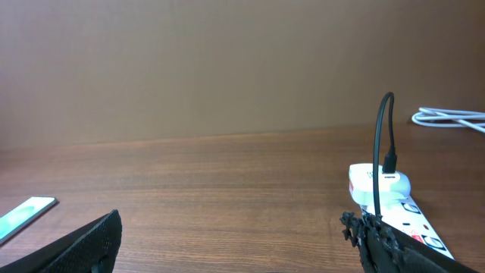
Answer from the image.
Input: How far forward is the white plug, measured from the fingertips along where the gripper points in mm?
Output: It's 186 millimeters.
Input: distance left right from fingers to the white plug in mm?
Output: 196 millimeters to the right.
